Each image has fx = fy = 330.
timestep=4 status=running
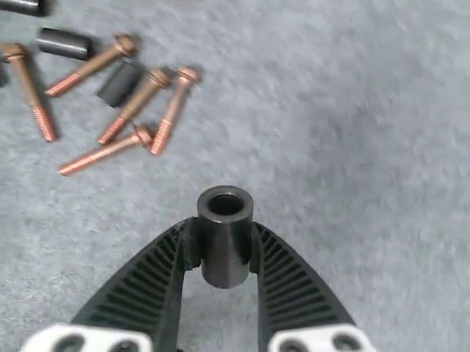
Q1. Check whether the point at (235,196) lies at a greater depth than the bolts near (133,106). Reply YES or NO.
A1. NO

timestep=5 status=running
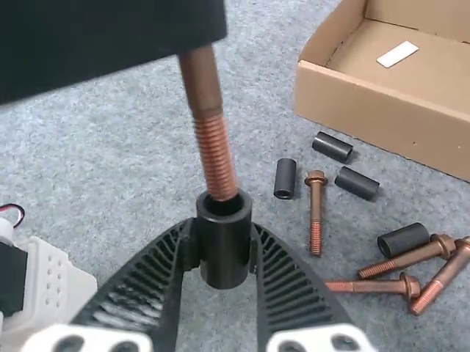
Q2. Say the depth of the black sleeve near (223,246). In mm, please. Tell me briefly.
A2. The black sleeve near (223,246) is at a depth of 119mm.

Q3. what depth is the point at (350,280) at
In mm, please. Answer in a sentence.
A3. The photo places the point at (350,280) at a depth of 259mm.

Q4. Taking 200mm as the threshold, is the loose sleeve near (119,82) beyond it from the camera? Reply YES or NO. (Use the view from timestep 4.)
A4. YES

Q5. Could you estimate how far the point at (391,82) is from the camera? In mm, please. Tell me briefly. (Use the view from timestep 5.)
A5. The point at (391,82) lies at roughly 355mm from the camera.

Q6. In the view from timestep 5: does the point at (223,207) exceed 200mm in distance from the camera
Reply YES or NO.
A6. NO

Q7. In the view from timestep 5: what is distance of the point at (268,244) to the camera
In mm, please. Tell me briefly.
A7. The depth at the point at (268,244) is 116mm.

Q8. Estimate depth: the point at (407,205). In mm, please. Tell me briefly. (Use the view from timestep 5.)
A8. The point at (407,205) lies at roughly 286mm from the camera.

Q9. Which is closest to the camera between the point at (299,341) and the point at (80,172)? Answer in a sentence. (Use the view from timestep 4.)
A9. Comparing how far the point at (299,341) and the point at (80,172) are from the camera, the nearer is the point at (299,341).

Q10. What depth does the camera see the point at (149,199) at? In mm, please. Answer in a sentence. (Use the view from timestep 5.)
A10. The point at (149,199) has a depth from the camera of 313mm.

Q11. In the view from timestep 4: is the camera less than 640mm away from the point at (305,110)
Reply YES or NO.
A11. YES

